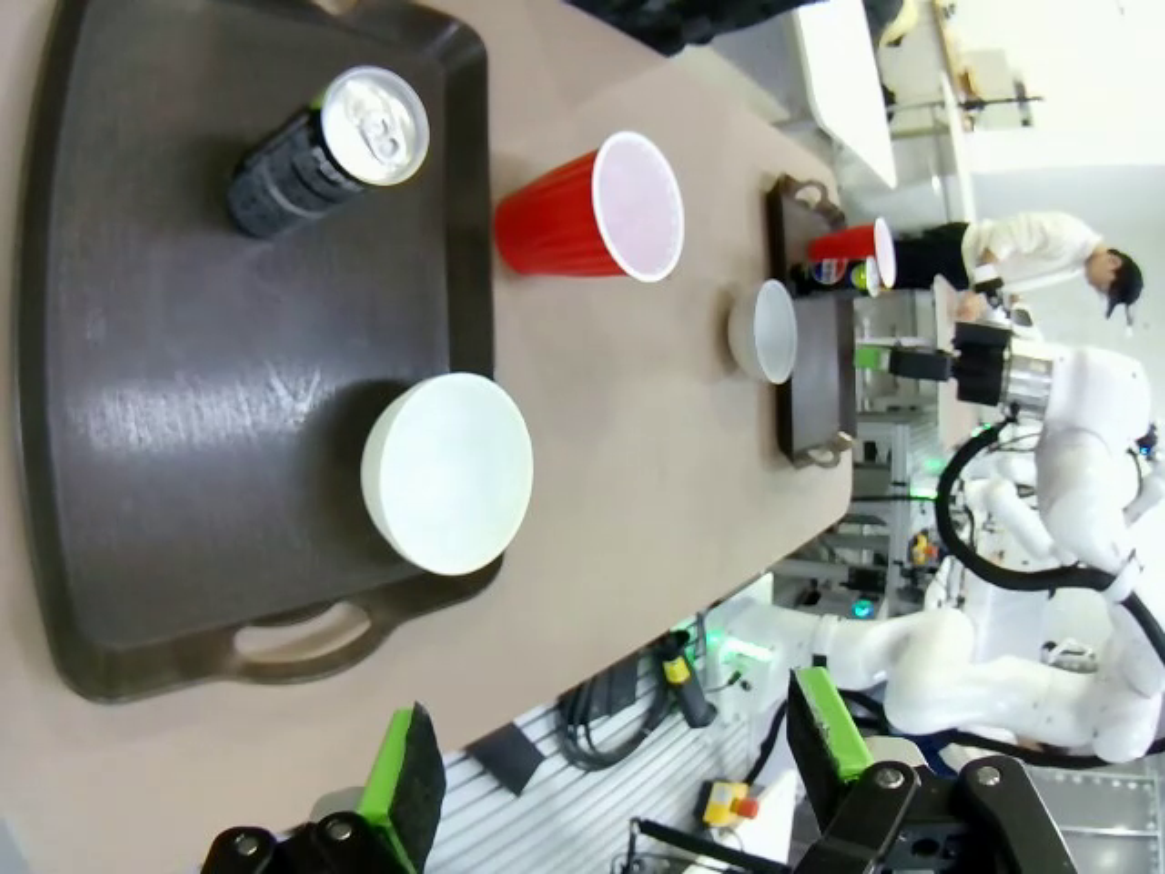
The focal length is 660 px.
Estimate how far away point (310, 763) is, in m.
0.346
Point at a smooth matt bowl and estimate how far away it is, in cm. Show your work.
Location: (446, 468)
Edges: (446, 376), (446, 574)
Apparent size = 574 - 376 = 198 px
Physical size: about 10.9 cm
Depth = focal length * physical size / apparent size = 660 * 10.9 / 198 = 36.3 cm
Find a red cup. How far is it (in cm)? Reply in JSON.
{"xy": [588, 210], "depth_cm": 37.4}
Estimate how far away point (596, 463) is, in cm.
54.7
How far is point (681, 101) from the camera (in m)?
0.635
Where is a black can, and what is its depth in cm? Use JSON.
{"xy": [357, 141], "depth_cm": 23.6}
